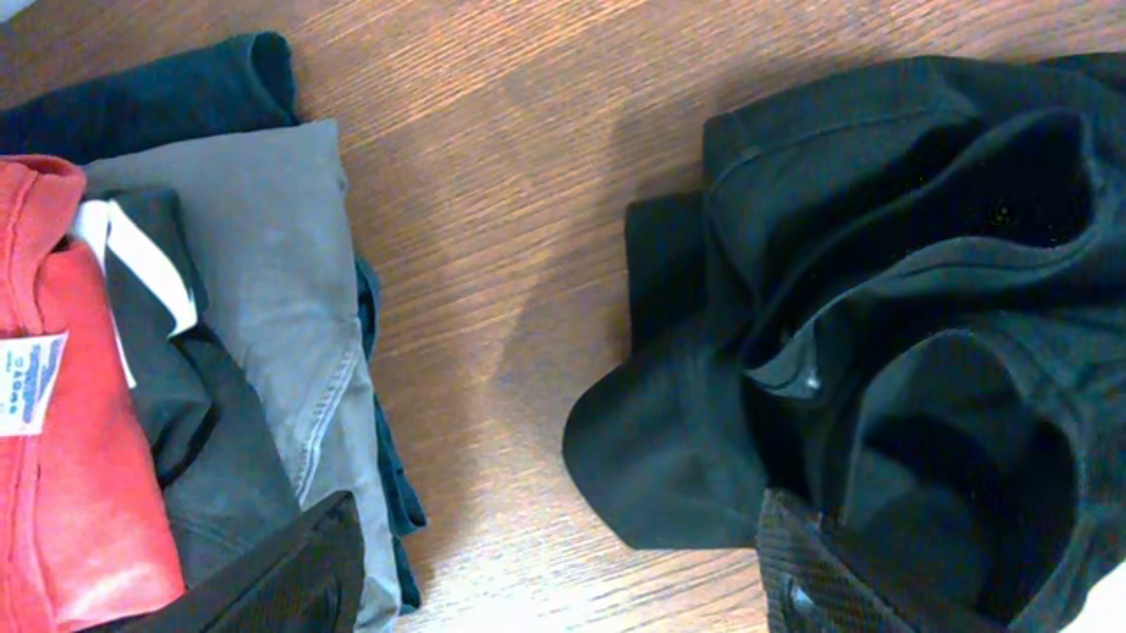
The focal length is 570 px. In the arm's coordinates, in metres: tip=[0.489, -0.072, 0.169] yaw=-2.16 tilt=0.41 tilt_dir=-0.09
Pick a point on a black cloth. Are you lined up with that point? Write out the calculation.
Black cloth: at (873, 368)
Spot straight below the gripper: (628, 378)
Gap right in the picture ≈ 0.082 m
Gap up in the picture ≈ 0.008 m
Picture right, in the arm's axes = (cos(yaw), sin(yaw)) = (cos(-2.16), sin(-2.16)) = (-0.556, -0.831)
Picture up, in the arm's axes = (-sin(yaw), cos(yaw)) = (0.831, -0.556)
Move = gap right × picture right + gap up × picture up = 0.082 × (-0.556, -0.831) + 0.008 × (0.831, -0.556) = (-0.039, -0.073) m
New position = tip + move = (0.489, -0.072) + (-0.039, -0.073) = (0.450, -0.145) m
Distance to move = √((-0.039)² + (-0.073)²) = 0.083 m
Lined up (within 0.02 m)? 0.083 ≥ 0.02, so no
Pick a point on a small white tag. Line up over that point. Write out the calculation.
Small white tag: at (29, 354)
Spot straight below the gripper: (628, 378)
Gap right in the picture ≈ -0.202 m
Gap up in the picture ≈ 0.009 m
Picture right, in the arm's axes = (cos(yaw), sin(yaw)) = (cos(-2.16), sin(-2.16)) = (-0.556, -0.831)
Picture up, in the arm's axes = (-sin(yaw), cos(yaw)) = (0.831, -0.556)
Move = gap right × picture right + gap up × picture up = -0.202 × (-0.556, -0.831) + 0.009 × (0.831, -0.556) = (0.120, 0.163) m
New position = tip + move = (0.489, -0.072) + (0.120, 0.163) = (0.609, 0.091) m
Distance to move = √(0.120² + 0.163²) = 0.202 m
Lined up to begin with (within 0.02 m)? 0.202 ≥ 0.02, so no
